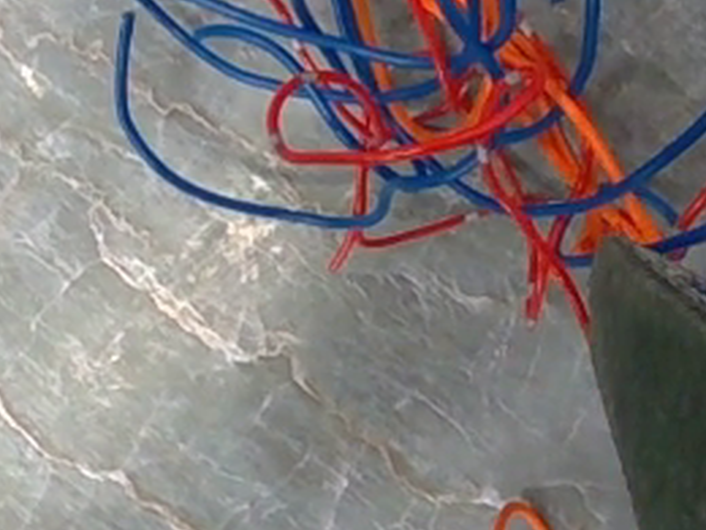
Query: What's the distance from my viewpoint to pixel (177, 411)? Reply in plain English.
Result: I'd say 8.6 in.
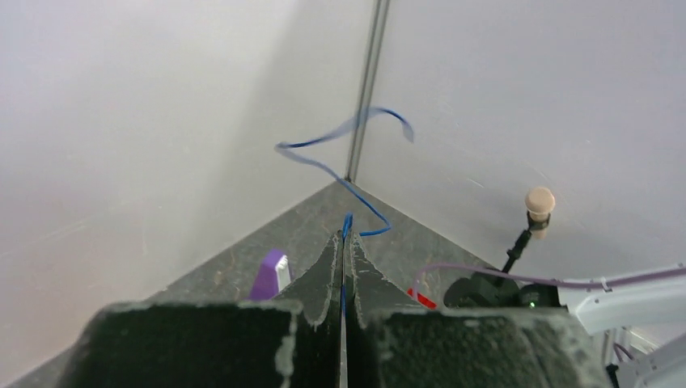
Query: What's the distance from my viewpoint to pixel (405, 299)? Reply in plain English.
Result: I'd say 3.1 in.
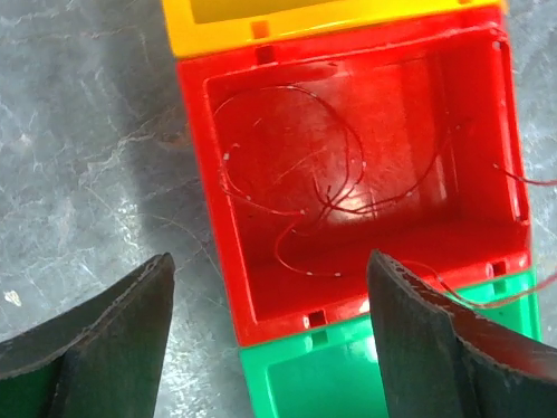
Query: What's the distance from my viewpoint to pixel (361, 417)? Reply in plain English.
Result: I'd say 12.0 in.
